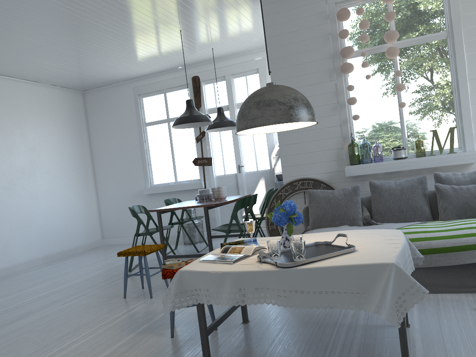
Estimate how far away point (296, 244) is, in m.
2.701
